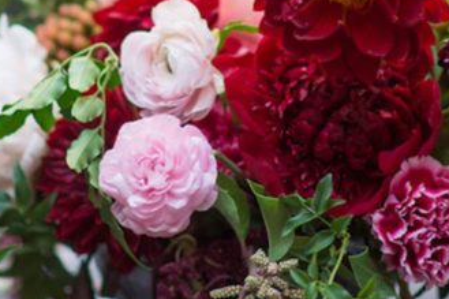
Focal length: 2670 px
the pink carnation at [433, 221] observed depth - 122 centimeters.
